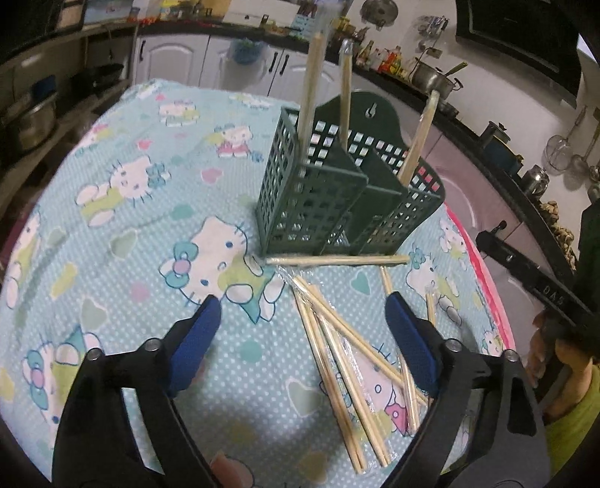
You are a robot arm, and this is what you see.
Between the cartoon-cat tablecloth near (124,210) and the surface at (461,71), which is further from where the shot was taken? -> The surface at (461,71).
Looking at this photo, would you say the surface at (366,230) is nearer to the camera than the surface at (392,403)? Yes or no? -> no
So how far away from us is the surface at (197,173) in this picture (centimetres)? -> Approximately 26.1 centimeters.
What is the Euclidean distance between the green holder near (338,203) and the cartoon-cat tablecloth near (124,210) (centimetres)? -> roughly 21.5 centimeters
Identify whichever of the surface at (172,262) and the surface at (245,48) lies farther from the camera. -> It's the surface at (245,48).
What's the depth to the green holder near (338,203) (centimetres)? -> About 18.8 centimeters.
